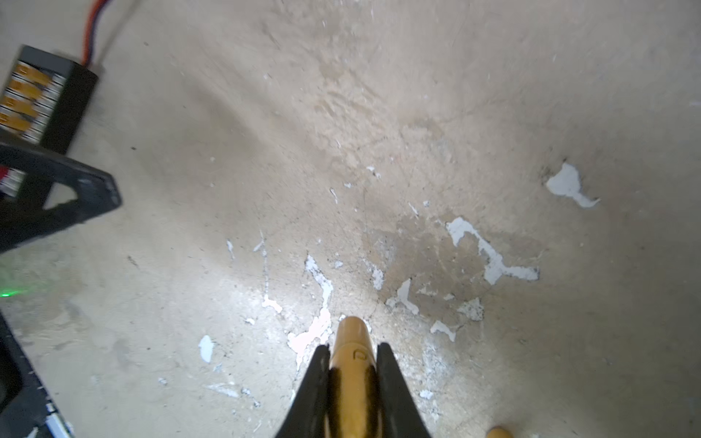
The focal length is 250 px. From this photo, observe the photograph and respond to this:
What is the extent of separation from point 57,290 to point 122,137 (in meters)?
0.134

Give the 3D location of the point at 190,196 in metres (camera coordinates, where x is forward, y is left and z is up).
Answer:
(0.201, 0.130, 0.017)

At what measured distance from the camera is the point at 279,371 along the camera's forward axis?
0.573ft

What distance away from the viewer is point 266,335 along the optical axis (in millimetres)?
179

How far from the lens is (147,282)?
7.80 inches

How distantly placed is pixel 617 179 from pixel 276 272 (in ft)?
0.768

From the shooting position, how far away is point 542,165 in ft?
0.538

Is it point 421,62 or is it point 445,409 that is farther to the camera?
point 421,62

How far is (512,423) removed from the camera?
15.0cm

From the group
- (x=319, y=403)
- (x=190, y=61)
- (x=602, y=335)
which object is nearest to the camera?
(x=319, y=403)

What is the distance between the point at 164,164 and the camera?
208 mm

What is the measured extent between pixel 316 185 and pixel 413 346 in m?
0.125

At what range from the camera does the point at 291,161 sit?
0.627ft

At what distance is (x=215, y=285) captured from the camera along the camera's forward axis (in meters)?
0.189

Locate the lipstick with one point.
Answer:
(351, 331)

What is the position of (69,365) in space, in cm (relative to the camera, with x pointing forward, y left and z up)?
(20.1, 22.8, -11.3)

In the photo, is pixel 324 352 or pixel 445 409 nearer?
pixel 324 352

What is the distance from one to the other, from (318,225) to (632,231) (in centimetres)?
20.1
